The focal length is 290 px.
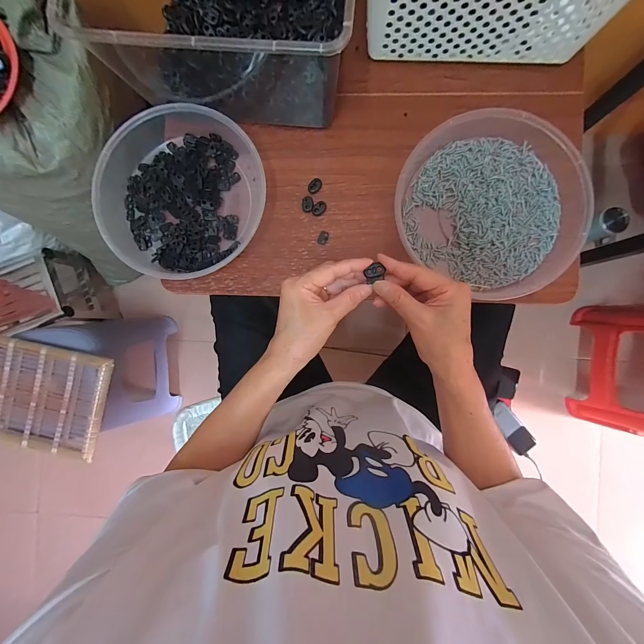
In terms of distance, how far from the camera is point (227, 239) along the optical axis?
0.415 meters

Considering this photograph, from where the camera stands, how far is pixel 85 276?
0.915m

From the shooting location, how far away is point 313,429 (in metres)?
0.303

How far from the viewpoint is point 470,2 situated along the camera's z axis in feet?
1.057

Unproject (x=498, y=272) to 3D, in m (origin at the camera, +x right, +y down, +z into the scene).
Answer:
(0.238, -0.066, 0.395)

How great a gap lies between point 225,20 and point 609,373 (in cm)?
111.2

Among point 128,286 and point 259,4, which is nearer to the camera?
point 259,4

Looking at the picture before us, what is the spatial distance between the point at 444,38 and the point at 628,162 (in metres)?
0.880

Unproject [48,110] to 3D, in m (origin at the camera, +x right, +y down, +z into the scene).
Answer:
(-0.442, -0.342, 0.474)

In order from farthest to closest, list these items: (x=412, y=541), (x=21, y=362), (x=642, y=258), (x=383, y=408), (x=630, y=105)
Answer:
(x=642, y=258)
(x=630, y=105)
(x=21, y=362)
(x=383, y=408)
(x=412, y=541)

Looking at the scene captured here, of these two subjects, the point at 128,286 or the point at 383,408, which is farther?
the point at 128,286

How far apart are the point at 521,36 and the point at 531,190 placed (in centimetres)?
18.1

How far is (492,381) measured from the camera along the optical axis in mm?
508

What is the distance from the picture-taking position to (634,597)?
195mm

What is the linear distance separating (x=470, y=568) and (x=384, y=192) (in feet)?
1.338

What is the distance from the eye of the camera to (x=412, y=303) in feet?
0.927

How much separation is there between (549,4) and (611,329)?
0.780 m

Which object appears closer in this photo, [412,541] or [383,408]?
[412,541]

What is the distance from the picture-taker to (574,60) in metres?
0.390

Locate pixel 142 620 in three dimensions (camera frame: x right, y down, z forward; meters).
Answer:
(-0.097, 0.161, 0.158)

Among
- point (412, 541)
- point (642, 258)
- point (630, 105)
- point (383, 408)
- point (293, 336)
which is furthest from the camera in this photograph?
point (642, 258)

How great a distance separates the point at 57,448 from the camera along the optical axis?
0.648m

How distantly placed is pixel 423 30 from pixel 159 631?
1.954 ft
